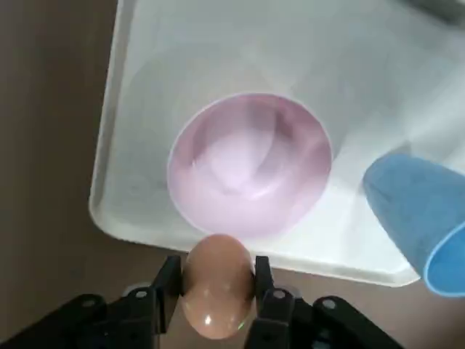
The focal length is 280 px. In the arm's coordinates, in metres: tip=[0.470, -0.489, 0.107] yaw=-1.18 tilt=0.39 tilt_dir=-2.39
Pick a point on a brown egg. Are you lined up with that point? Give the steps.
Brown egg: at (216, 281)
Where the gripper would land: (218, 269)
Gap right in the picture ≈ -0.003 m
Gap up in the picture ≈ 0.009 m (measured in the arm's xy plane; from this camera angle, the point appears below the landing spot)
Picture right, in the arm's axes = (cos(yaw), sin(yaw)) = (cos(-1.18), sin(-1.18)) = (0.381, -0.925)
Picture up, in the arm's axes = (-sin(yaw), cos(yaw)) = (0.925, 0.381)
Move = gap right × picture right + gap up × picture up = -0.003 × (0.381, -0.925) + 0.009 × (0.925, 0.381) = (0.007, 0.006) m
Goal = tip + move = (0.470, -0.489) + (0.007, 0.006) = (0.477, -0.483) m
Length of the move = √(0.007² + 0.006²) = 0.009 m
Lined up (within 0.02 m)? 0.009 < 0.02, so yes
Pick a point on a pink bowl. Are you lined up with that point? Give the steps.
Pink bowl: at (250, 163)
Where the gripper would land: (218, 269)
Gap right in the picture ≈ 0.036 m
Gap up in the picture ≈ 0.014 m
Picture right, in the arm's axes = (cos(yaw), sin(yaw)) = (cos(-1.18), sin(-1.18)) = (0.381, -0.925)
Picture up, in the arm's axes = (-sin(yaw), cos(yaw)) = (0.925, 0.381)
Move = gap right × picture right + gap up × picture up = 0.036 × (0.381, -0.925) + 0.014 × (0.925, 0.381) = (0.027, -0.028) m
Goal = tip + move = (0.470, -0.489) + (0.027, -0.028) = (0.497, -0.517) m
Length of the move = √(0.027² + (-0.028)²) = 0.039 m
Lined up (within 0.02 m)? 0.039 ≥ 0.02, so no
